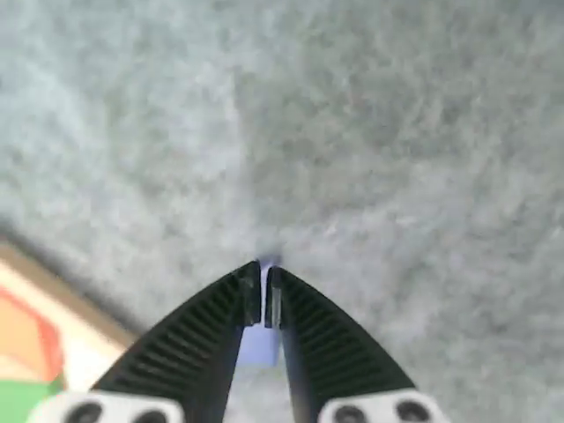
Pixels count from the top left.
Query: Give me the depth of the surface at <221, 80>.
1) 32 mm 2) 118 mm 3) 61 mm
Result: 2)
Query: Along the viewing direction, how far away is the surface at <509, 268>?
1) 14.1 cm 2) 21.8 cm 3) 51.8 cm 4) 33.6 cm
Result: 1)
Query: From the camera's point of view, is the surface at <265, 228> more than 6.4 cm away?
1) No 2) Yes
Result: 2)
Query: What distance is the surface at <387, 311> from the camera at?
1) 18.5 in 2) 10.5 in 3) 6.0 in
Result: 3)
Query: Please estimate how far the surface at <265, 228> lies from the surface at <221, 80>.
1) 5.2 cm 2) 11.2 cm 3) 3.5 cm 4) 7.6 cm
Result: 1)
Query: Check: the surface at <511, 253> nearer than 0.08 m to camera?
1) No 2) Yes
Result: 1)
